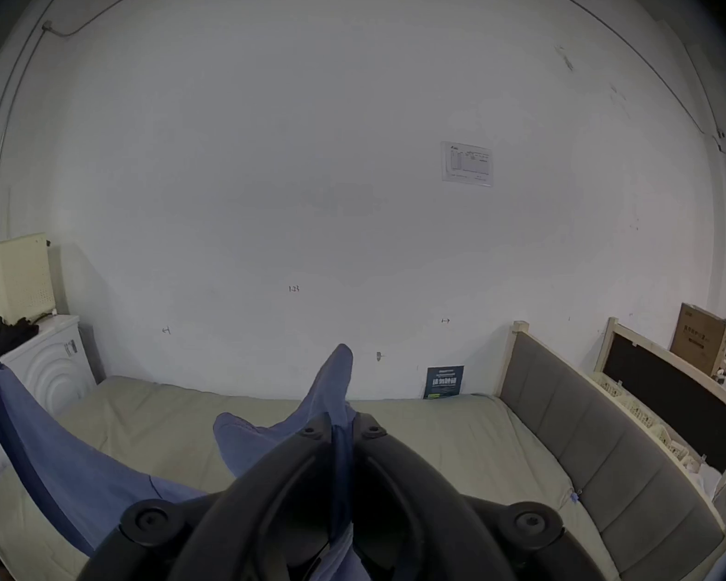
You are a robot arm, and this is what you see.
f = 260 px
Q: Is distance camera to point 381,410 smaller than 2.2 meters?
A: Yes.
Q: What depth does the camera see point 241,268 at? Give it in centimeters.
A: 94.6 centimeters.
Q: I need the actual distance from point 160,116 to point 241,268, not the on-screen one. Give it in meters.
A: 0.841 meters.
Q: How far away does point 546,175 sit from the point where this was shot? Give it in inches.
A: 36.8 inches.
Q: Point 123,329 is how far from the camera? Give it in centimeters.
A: 95.4 centimeters.
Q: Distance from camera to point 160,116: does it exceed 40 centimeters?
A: Yes.
